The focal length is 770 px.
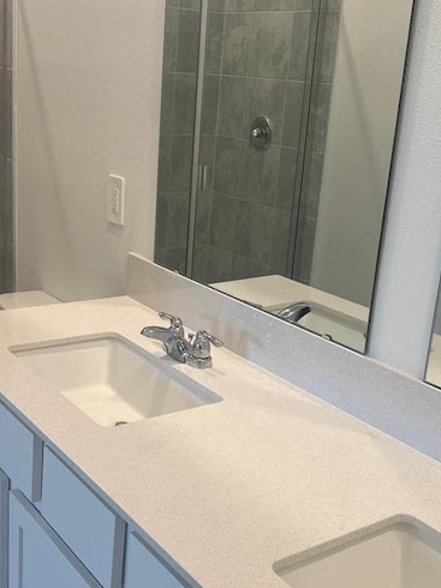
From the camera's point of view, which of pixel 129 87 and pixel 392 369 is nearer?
pixel 392 369

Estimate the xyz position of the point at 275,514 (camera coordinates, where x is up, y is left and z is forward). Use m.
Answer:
(-0.32, -0.08, 1.11)

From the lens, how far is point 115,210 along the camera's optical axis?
2173 mm

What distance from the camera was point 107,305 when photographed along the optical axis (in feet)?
6.79

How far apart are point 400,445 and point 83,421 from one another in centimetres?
56

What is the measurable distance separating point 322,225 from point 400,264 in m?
0.22

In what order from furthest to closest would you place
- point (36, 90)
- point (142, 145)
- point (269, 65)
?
1. point (36, 90)
2. point (142, 145)
3. point (269, 65)

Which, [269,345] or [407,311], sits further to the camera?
[269,345]

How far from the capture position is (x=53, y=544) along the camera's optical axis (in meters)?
1.37

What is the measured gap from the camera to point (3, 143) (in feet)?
8.78

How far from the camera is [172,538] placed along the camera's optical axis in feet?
3.40

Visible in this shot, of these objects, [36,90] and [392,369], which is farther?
[36,90]

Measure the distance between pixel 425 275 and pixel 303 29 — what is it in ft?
1.88

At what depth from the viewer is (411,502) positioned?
117 cm

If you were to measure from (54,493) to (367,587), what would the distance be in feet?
1.85

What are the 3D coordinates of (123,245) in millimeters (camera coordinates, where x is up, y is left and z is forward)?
(137, 275, 2180)

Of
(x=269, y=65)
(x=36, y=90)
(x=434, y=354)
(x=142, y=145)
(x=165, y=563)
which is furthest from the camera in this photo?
(x=36, y=90)

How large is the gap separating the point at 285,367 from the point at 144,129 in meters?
0.78

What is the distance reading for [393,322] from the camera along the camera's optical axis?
140 cm

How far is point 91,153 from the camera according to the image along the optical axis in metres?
2.25

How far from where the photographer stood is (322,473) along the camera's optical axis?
4.09ft

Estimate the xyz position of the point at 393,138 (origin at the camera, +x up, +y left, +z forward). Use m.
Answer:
(0.27, -0.30, 1.35)

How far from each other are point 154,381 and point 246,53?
0.76 meters
